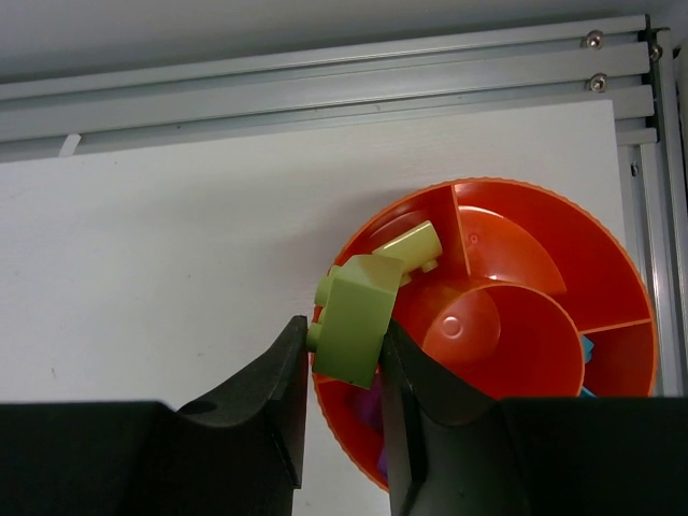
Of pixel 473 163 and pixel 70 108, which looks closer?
pixel 473 163

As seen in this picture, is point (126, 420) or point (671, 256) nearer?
point (126, 420)

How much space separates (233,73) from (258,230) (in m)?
0.12

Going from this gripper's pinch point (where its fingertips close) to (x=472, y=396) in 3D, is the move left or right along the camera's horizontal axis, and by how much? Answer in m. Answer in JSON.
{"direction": "right", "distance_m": 0.025}

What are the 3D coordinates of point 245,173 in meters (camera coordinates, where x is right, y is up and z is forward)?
(-0.070, 0.059, 0.277)

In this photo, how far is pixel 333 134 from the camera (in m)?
0.28

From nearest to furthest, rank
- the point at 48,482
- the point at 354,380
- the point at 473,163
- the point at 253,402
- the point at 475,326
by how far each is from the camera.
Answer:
the point at 48,482 < the point at 253,402 < the point at 354,380 < the point at 475,326 < the point at 473,163

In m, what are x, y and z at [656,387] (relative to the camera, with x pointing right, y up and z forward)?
(0.208, -0.085, 0.286)

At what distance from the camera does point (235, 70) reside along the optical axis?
0.30 meters

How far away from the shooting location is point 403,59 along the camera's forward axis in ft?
0.97

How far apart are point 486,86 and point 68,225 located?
0.30 m

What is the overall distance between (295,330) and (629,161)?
0.935 ft

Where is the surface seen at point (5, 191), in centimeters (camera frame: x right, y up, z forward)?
(-23.3, 4.8, 28.1)

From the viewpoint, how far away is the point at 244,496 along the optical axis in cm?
6.0

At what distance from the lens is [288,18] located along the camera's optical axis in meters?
0.28

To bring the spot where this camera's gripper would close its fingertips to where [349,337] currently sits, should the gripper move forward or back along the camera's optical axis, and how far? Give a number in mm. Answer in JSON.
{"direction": "back", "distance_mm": 23}

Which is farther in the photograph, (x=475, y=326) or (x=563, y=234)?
(x=475, y=326)

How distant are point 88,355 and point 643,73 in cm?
42.4

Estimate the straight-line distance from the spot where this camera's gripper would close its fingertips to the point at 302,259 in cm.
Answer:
13.3

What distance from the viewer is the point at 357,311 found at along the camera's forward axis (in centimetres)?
12.4

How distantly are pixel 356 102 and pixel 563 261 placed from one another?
173 millimetres

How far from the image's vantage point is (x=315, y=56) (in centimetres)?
29.5

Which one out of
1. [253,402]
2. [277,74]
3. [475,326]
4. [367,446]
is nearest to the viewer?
[253,402]

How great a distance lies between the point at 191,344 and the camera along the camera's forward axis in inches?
10.95

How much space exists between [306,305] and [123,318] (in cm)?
12.3

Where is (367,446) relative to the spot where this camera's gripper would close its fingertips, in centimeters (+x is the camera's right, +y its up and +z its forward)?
(1.0, -6.3, 4.5)

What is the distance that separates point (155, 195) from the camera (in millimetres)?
279
